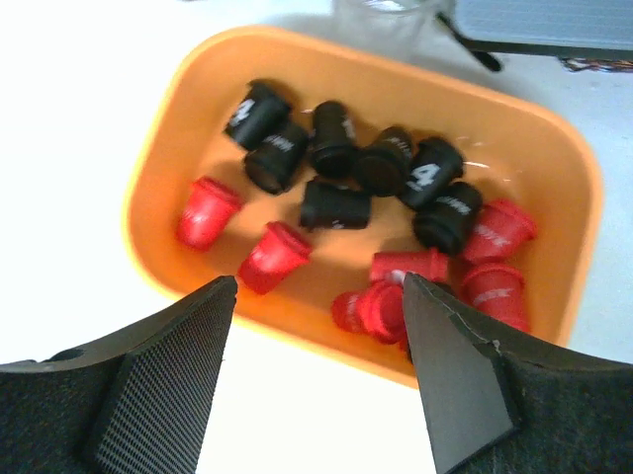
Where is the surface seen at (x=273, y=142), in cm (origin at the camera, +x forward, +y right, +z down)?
(24.7, -2.9, -6.2)

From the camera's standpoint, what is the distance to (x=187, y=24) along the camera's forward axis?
29.1 centimetres

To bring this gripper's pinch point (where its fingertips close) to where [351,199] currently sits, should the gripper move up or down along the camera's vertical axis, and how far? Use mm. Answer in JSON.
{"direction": "up", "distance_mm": 43}

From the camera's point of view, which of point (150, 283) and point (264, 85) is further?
point (264, 85)

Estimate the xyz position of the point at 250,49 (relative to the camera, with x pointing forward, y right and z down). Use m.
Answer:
(0.230, -0.041, -0.113)

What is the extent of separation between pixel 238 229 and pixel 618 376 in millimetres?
240

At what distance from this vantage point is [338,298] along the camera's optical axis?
24.6cm

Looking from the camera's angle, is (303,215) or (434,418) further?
(303,215)

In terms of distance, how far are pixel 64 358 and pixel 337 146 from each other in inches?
7.73

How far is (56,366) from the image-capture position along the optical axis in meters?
0.064

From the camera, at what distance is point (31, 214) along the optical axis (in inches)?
10.88

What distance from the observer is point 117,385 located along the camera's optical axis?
0.066 meters

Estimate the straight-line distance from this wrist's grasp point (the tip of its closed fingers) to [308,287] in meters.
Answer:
0.112

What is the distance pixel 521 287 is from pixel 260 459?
7.67 inches

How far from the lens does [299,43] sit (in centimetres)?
21.8

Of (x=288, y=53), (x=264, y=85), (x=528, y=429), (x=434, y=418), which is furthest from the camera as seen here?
(x=264, y=85)

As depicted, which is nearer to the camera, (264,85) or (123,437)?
(123,437)

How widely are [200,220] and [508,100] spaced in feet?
0.627

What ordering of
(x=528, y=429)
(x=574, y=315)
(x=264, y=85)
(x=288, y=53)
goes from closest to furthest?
(x=528, y=429) → (x=574, y=315) → (x=288, y=53) → (x=264, y=85)

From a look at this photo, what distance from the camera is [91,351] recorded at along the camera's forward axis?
79mm

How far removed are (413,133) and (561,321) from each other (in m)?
0.144

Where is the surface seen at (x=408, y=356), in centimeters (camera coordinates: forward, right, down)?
(22.0, 5.1, 6.7)

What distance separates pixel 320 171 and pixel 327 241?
0.047 meters

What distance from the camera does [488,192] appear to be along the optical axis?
0.870ft

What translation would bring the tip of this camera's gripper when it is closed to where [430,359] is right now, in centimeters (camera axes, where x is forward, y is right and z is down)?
(-3.6, 3.8, 1.7)

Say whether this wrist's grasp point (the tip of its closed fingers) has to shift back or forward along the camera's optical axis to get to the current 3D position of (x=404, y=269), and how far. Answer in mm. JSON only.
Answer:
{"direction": "forward", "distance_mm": 84}

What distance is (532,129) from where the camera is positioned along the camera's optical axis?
218 millimetres
